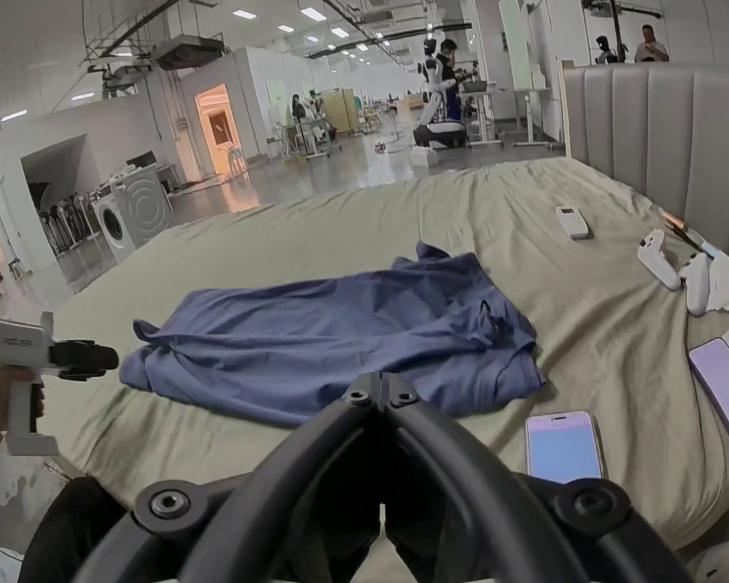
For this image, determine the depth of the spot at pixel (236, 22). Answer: 5.112 m
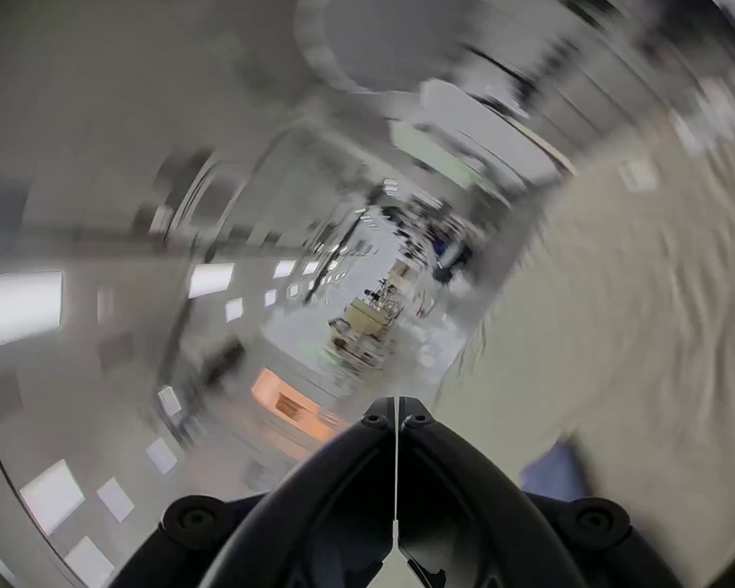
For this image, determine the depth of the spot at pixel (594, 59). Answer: 0.492 m
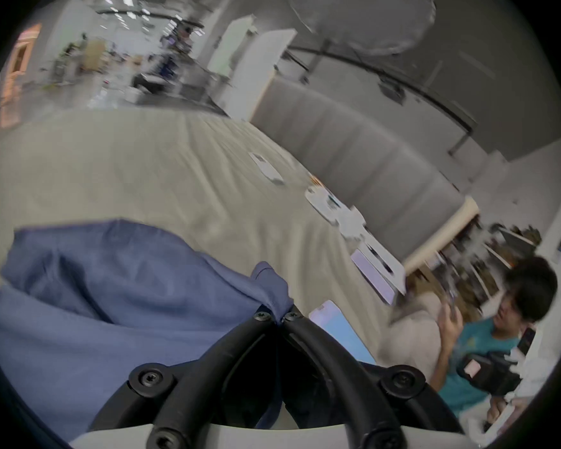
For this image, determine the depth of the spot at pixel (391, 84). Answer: 4.213 m
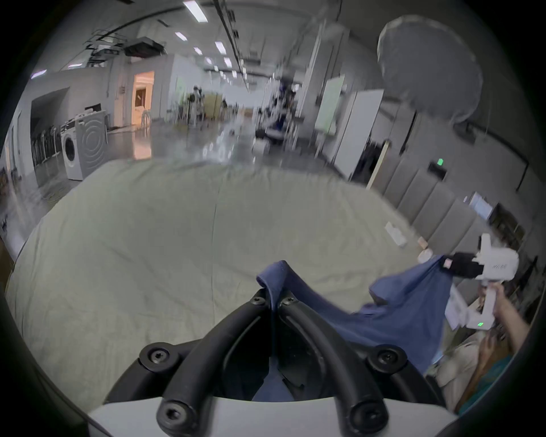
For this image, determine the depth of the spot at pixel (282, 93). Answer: 3.027 m
